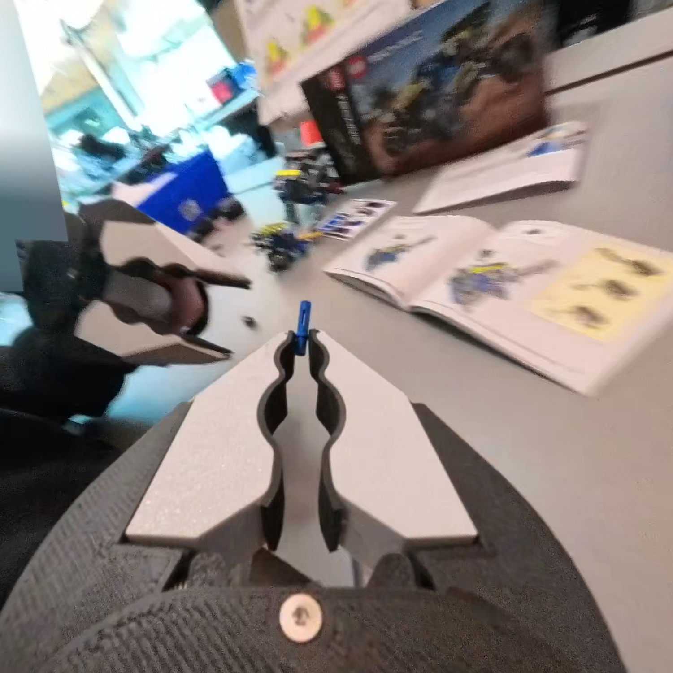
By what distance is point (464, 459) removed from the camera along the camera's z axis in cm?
8.0

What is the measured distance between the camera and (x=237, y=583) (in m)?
0.16

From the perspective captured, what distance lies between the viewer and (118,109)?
418.8cm

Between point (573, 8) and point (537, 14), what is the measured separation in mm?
1564

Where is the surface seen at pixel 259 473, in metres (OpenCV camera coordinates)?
(-0.016, 0.029, 0.071)

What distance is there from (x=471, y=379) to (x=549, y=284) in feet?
0.26

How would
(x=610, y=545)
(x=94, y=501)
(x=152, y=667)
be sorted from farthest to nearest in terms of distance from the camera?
1. (x=610, y=545)
2. (x=94, y=501)
3. (x=152, y=667)

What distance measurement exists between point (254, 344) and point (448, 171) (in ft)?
0.98

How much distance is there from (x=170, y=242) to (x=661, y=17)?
2.190 feet

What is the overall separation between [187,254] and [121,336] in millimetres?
59

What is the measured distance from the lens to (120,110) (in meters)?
4.18

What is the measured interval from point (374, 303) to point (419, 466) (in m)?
0.25

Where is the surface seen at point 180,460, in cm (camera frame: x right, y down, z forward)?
(-3.4, 2.7, 7.2)

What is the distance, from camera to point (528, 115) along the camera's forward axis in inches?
16.21

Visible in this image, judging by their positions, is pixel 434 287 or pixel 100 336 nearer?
pixel 100 336

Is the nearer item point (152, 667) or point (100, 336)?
point (152, 667)

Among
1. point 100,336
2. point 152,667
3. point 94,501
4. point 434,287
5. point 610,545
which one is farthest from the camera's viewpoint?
point 434,287

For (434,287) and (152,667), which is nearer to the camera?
(152,667)

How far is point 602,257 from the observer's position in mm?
242

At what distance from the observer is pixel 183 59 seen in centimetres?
501.1

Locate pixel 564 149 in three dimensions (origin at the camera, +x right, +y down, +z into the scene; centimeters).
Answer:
(19.8, -16.2, 35.9)

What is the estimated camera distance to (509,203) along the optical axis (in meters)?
0.35

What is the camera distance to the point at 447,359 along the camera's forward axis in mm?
241
